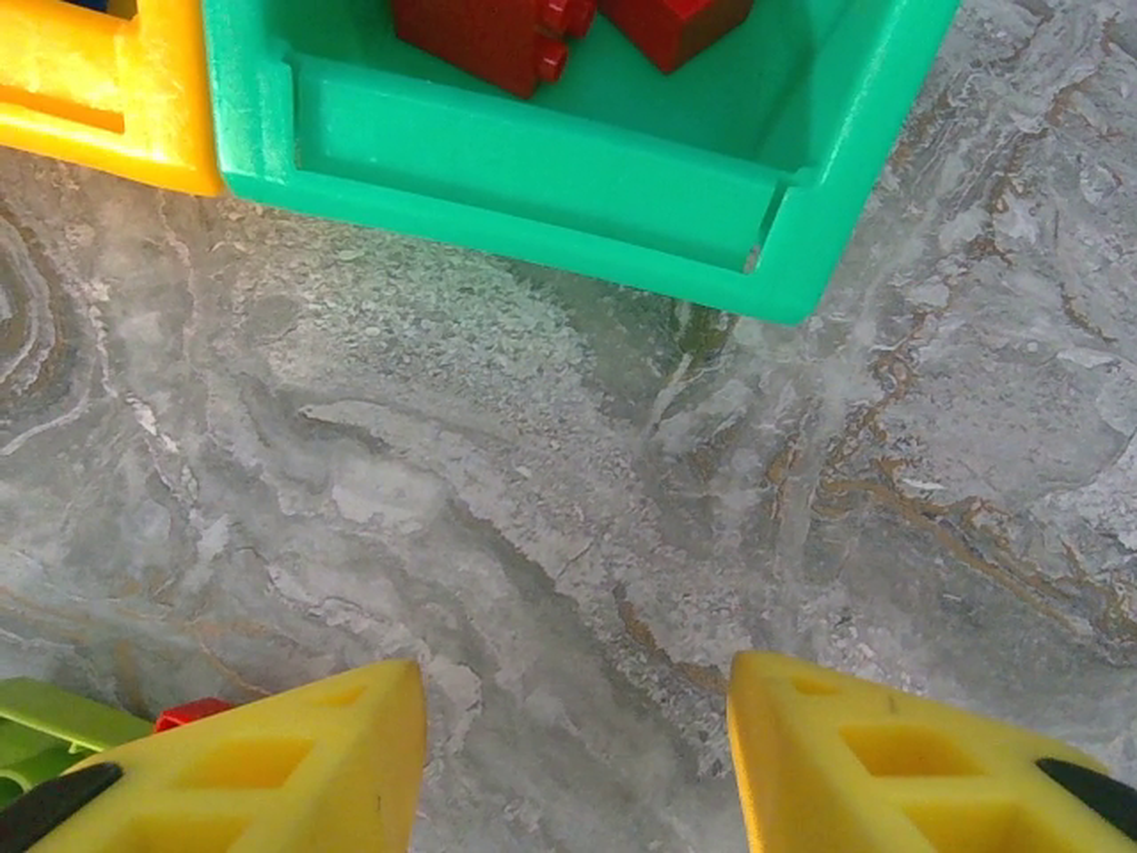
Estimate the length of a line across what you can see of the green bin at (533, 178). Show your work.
True size ≈ 12.1 cm
Edge pixels: (221, 162), (883, 162)
Size in pixels = 883 − 221 = 662 px
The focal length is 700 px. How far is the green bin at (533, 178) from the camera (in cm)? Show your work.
Distance from the camera = focal length × true size ÷ size in pixels = 700 × 12.1 ÷ 662 = 12.8 cm
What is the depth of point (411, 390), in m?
0.160
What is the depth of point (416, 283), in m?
0.166
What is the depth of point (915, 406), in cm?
16.8
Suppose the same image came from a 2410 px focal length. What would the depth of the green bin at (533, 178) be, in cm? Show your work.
Distance from the camera = focal length × true size ÷ size in pixels = 2410 × 12.1 ÷ 662 = 44.0 cm
